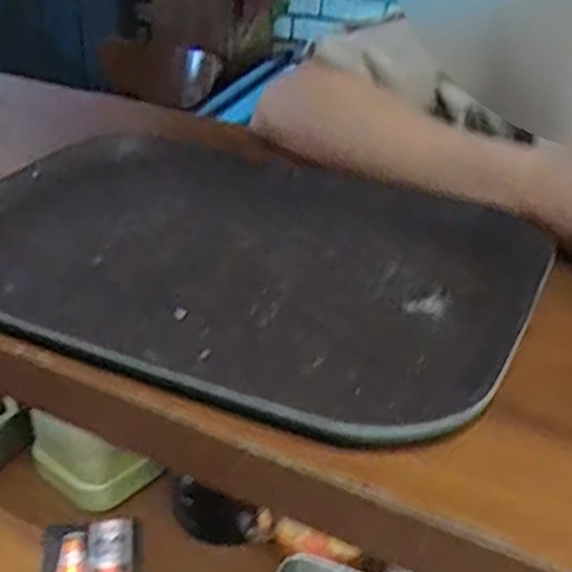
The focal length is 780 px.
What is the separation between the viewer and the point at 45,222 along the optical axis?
1.593 feet

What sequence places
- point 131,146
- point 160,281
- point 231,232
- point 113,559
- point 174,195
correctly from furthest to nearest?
point 113,559
point 131,146
point 174,195
point 231,232
point 160,281

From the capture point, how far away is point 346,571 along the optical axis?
2.115ft

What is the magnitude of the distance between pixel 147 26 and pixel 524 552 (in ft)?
8.23

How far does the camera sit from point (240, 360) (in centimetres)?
38.2

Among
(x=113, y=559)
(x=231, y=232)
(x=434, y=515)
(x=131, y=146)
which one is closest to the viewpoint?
(x=434, y=515)

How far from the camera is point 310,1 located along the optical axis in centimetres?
238.6

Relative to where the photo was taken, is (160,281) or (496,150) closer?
(160,281)

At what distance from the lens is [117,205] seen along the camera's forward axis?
0.52 m

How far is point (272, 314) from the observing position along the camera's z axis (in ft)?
1.35

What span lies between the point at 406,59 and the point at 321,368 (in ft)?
1.11

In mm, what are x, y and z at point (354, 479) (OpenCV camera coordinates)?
(28, 79, 316)

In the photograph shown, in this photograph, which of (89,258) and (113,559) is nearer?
(89,258)

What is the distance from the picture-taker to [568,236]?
465 millimetres

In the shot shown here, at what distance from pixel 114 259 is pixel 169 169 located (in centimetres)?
12.9

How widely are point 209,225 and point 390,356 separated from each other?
168 mm

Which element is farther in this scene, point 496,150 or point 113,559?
point 113,559

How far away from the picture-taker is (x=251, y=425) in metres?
0.33

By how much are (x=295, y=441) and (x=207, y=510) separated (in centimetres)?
39.8

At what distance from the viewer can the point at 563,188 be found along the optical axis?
0.47 metres

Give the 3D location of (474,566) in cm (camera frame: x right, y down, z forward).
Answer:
(7.2, 10.7, 29.6)

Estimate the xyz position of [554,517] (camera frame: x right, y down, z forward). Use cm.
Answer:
(10.4, 9.0, 30.1)

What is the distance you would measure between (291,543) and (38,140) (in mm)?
404
